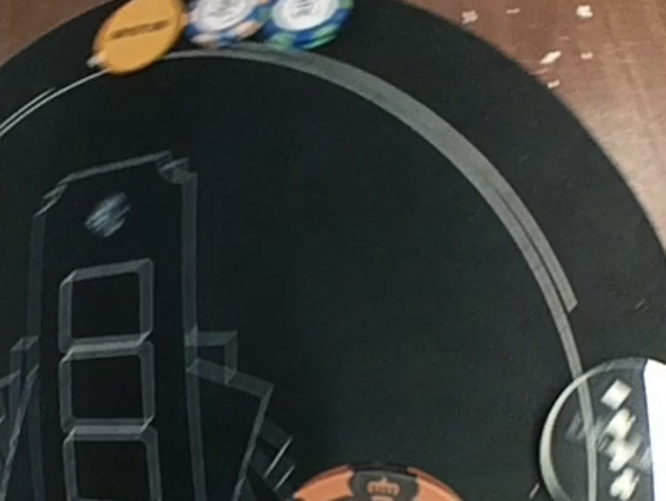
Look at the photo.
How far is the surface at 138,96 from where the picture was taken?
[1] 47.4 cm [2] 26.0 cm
2
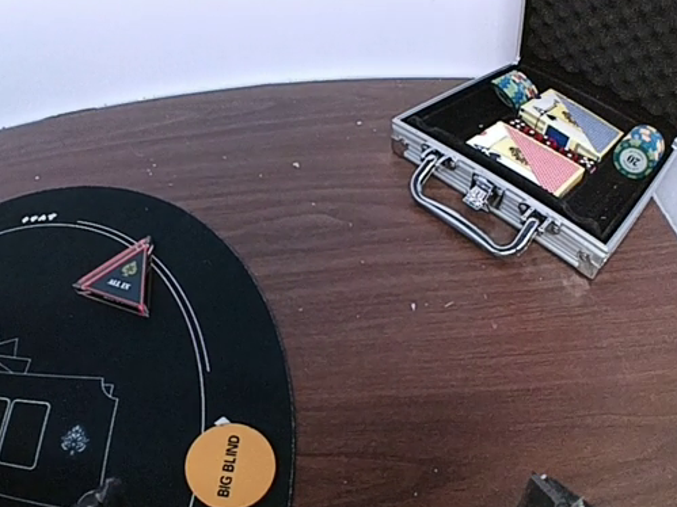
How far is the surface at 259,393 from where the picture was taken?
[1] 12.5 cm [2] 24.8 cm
2
